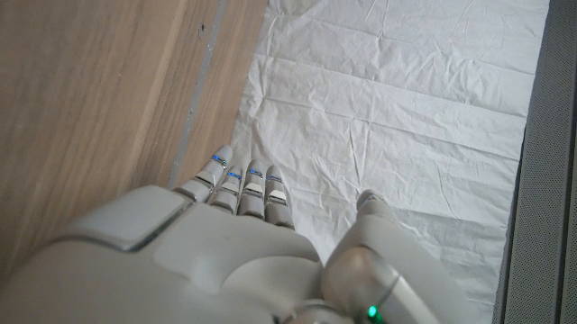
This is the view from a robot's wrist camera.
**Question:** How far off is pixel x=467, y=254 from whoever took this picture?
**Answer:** It's 0.565 m away.

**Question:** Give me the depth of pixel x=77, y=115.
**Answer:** 0.110 m or so.

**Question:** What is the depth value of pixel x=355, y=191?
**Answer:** Its depth is about 0.532 m.

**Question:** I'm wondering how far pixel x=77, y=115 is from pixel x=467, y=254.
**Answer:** About 0.818 m apart.

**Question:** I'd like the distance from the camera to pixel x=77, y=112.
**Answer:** About 0.109 m from the camera.

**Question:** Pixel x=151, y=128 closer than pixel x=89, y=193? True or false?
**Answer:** False

